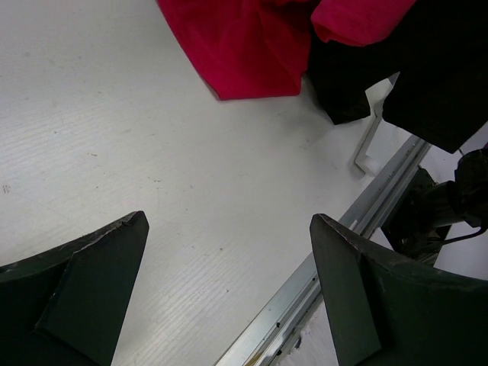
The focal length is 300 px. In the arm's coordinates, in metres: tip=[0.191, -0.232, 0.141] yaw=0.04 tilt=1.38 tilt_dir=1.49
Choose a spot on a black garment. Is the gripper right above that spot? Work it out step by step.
Black garment: pixel (436, 47)
Going straight down, the gripper lands at: (151, 264)
Offset right in the image ≈ 0.227 m
Offset up in the image ≈ 0.228 m
Image right, in the arm's axes = (cos(yaw), sin(yaw)) = (cos(0.04), sin(0.04)) = (0.999, 0.040)
Image up, in the arm's axes = (-sin(yaw), cos(yaw)) = (-0.040, 0.999)
Move = offset right * image right + offset up * image up = 0.227 * (0.999, 0.040) + 0.228 * (-0.040, 0.999) = (0.218, 0.237) m
Goal = tip + move = (0.191, -0.232) + (0.218, 0.237) = (0.409, 0.005) m
Length of the move = sqrt(0.218^2 + 0.237^2) = 0.322 m
Lined up (within 0.02 m)? 0.322 >= 0.02, so no
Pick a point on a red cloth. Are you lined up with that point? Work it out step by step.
Red cloth: pixel (248, 46)
Going straight down, the gripper lands at: (151, 264)
Offset right in the image ≈ 0.081 m
Offset up in the image ≈ 0.291 m
Image right, in the arm's axes = (cos(yaw), sin(yaw)) = (cos(0.04), sin(0.04)) = (0.999, 0.040)
Image up, in the arm's axes = (-sin(yaw), cos(yaw)) = (-0.040, 0.999)
Move = offset right * image right + offset up * image up = 0.081 * (0.999, 0.040) + 0.291 * (-0.040, 0.999) = (0.069, 0.294) m
Goal = tip + move = (0.191, -0.232) + (0.069, 0.294) = (0.260, 0.062) m
Length of the move = sqrt(0.069^2 + 0.294^2) = 0.302 m
Lined up (within 0.02 m)? 0.302 >= 0.02, so no
